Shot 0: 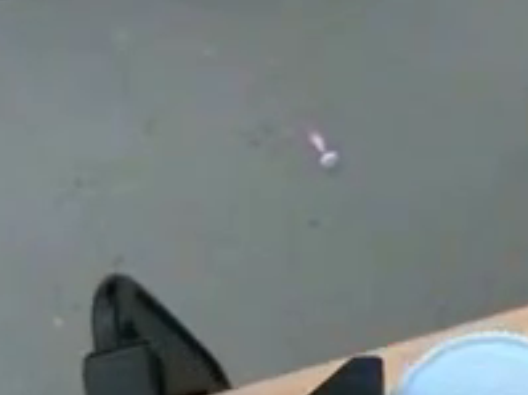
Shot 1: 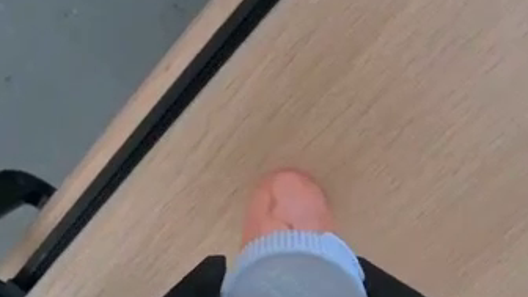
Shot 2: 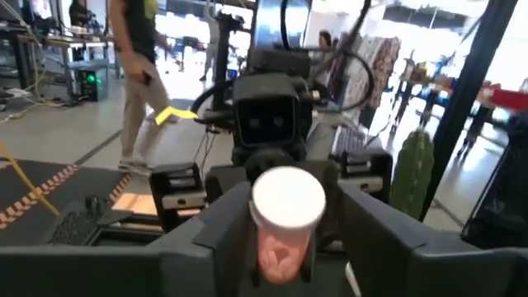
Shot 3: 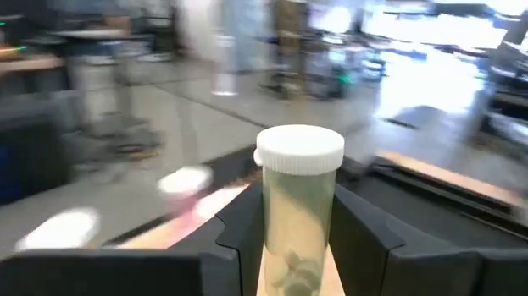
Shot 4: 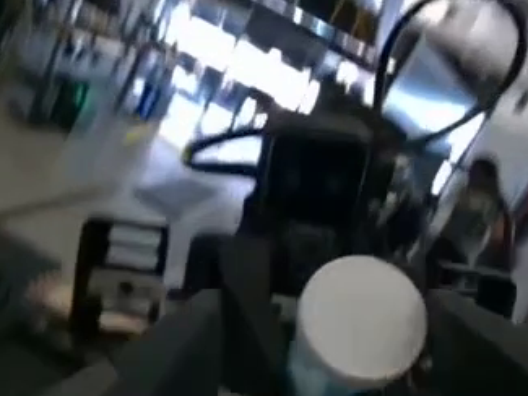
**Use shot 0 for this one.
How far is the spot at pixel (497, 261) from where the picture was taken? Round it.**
It's roughly 123 centimetres from the lens.

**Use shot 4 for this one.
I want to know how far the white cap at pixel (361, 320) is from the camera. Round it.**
11 centimetres, roughly.

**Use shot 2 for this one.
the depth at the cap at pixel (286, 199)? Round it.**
Close to 10 centimetres.

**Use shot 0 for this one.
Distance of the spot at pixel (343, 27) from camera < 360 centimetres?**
yep

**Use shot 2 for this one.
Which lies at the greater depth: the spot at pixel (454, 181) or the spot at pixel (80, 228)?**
That would be the spot at pixel (454, 181).

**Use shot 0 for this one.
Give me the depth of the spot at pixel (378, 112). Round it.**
The depth is 139 centimetres.

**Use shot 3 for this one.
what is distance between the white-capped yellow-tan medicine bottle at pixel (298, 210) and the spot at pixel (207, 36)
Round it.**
That's roughly 517 centimetres.

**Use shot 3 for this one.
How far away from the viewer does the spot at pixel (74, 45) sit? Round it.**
Roughly 230 centimetres.

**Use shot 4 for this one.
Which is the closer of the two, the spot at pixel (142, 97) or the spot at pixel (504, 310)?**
The nearer one is the spot at pixel (504, 310).

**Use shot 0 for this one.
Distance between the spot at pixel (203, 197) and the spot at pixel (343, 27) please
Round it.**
Roughly 38 centimetres in a straight line.

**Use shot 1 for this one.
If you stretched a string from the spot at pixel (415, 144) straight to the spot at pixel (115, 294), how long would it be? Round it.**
10 centimetres

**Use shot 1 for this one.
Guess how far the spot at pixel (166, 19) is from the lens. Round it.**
The camera is 111 centimetres from the spot at pixel (166, 19).

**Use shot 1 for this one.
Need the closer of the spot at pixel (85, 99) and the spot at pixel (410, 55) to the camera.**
I'd say the spot at pixel (410, 55).

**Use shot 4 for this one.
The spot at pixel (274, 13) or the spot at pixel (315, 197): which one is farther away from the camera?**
That's the spot at pixel (274, 13).

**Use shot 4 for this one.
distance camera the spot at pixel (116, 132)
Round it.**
Around 524 centimetres.

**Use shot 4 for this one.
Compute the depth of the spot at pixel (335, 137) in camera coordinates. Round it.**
Estimated at 23 centimetres.

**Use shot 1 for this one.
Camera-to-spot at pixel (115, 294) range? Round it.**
15 centimetres, roughly.

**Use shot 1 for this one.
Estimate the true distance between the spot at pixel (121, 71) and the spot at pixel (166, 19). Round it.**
15 centimetres or so.

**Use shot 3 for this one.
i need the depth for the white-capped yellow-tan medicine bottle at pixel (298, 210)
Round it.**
I'd say 8 centimetres.

